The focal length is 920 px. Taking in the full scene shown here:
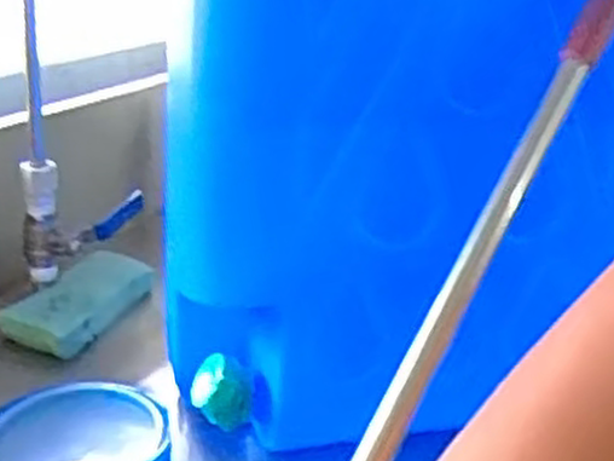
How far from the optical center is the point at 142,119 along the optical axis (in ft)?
3.093

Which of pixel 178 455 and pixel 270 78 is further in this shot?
pixel 178 455

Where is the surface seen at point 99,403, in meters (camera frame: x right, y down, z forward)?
(-0.144, 0.121, 0.649)

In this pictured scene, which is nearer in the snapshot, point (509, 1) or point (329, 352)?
point (509, 1)

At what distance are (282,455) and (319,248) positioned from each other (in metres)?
0.153

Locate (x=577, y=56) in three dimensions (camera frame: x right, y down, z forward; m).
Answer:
(0.145, -0.094, 0.484)

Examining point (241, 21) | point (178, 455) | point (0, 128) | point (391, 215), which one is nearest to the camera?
point (241, 21)

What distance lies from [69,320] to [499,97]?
1.289ft

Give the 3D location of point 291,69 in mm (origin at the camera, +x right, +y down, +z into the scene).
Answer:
(-8, -93, 526)

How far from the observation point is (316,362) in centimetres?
60.2

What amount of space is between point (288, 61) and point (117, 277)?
0.372m

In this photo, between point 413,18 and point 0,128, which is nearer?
point 413,18

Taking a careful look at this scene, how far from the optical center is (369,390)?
61.7 centimetres

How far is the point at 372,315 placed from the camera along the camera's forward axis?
23.34 inches

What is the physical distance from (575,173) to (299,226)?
0.189m

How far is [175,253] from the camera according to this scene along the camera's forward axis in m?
0.619

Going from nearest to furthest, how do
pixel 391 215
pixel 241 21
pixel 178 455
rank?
1. pixel 241 21
2. pixel 391 215
3. pixel 178 455

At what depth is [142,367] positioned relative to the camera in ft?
2.663

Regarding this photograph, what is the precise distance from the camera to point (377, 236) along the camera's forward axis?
57.2 cm

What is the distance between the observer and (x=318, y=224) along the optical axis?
1.852ft

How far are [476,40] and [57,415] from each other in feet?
1.226

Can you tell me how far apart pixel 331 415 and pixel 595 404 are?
32.6 centimetres

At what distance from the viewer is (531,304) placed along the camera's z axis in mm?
604
